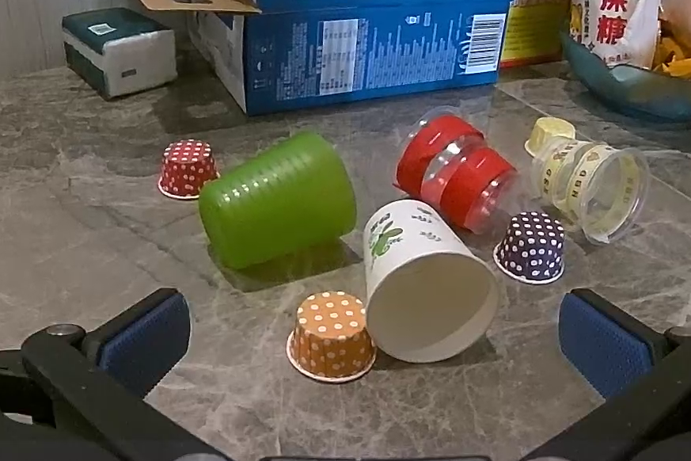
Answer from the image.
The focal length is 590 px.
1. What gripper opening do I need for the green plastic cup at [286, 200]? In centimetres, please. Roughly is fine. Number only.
6
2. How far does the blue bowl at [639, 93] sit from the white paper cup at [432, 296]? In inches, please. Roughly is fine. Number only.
16
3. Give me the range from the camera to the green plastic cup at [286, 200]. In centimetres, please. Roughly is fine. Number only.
34
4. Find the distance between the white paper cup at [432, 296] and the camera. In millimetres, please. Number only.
289
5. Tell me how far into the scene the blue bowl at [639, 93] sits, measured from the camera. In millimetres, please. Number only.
572
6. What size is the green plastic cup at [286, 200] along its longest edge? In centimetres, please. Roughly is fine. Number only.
9
